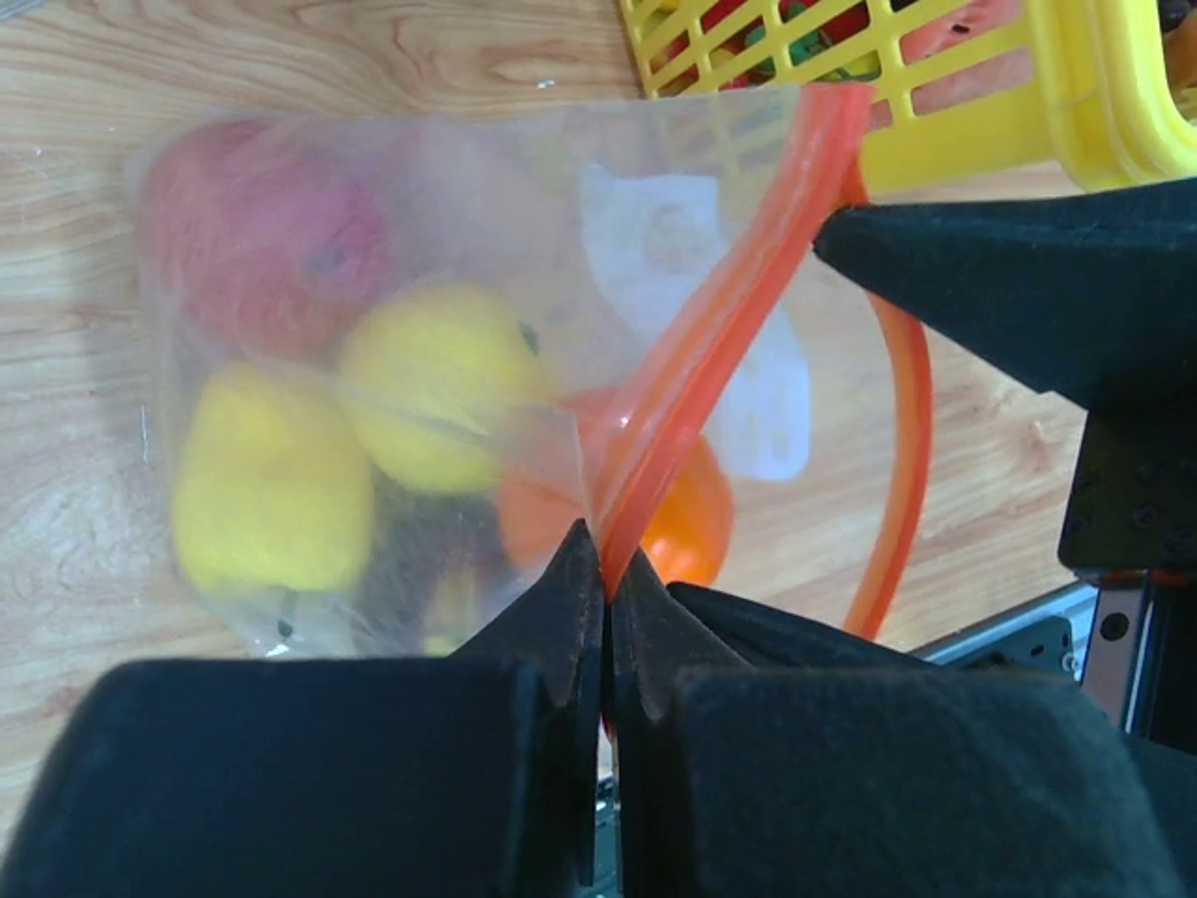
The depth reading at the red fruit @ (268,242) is 11.5 inches.
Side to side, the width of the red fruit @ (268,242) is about 3.7 inches.
